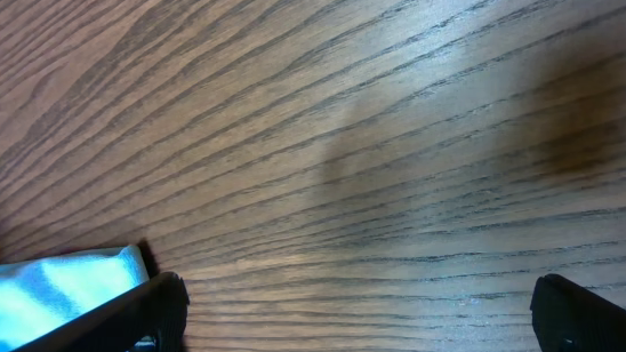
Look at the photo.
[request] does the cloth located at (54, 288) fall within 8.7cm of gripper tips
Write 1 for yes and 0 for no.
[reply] 0
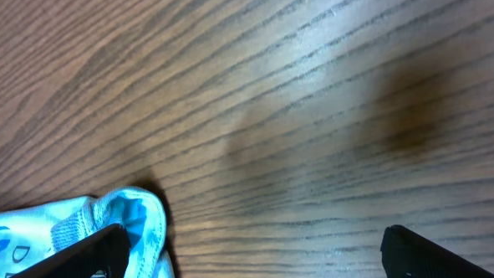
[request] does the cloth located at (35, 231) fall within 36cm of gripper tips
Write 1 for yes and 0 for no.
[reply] 1
